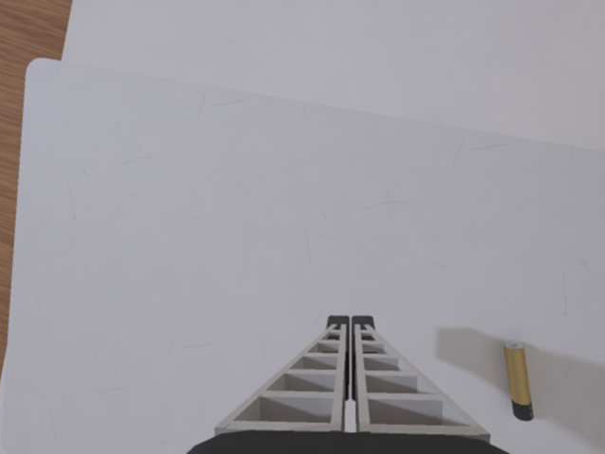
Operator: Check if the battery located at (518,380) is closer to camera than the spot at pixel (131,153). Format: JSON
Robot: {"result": true}
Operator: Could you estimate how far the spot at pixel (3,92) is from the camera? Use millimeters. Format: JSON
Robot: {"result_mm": 1111}
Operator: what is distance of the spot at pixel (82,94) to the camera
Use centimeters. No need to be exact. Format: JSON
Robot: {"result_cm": 20}
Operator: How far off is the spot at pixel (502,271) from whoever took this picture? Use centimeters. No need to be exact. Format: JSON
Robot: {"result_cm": 16}
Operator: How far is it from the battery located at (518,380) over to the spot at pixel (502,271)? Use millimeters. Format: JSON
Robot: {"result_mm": 62}
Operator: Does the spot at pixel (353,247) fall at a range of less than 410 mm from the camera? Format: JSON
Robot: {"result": true}
